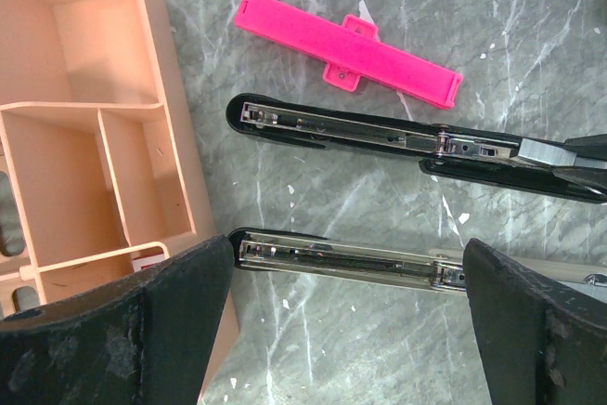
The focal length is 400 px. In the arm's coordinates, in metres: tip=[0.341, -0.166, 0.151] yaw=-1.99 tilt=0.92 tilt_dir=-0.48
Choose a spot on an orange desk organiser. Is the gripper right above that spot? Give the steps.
Orange desk organiser: at (81, 128)
Spot straight below the gripper: (338, 226)
Gap right in the picture ≈ -0.158 m
Gap up in the picture ≈ 0.061 m
Picture right, in the arm's axes = (cos(yaw), sin(yaw)) = (cos(-1.99), sin(-1.99)) = (-0.407, -0.913)
Picture up, in the arm's axes = (-sin(yaw), cos(yaw)) = (0.913, -0.407)
Move = gap right × picture right + gap up × picture up = -0.158 × (-0.407, -0.913) + 0.061 × (0.913, -0.407) = (0.120, 0.119) m
Goal = tip + move = (0.341, -0.166) + (0.120, 0.119) = (0.461, -0.047) m
Distance to move = √(0.120² + 0.119²) = 0.169 m
Lined up (within 0.02 m)? 0.169 ≥ 0.02, so no
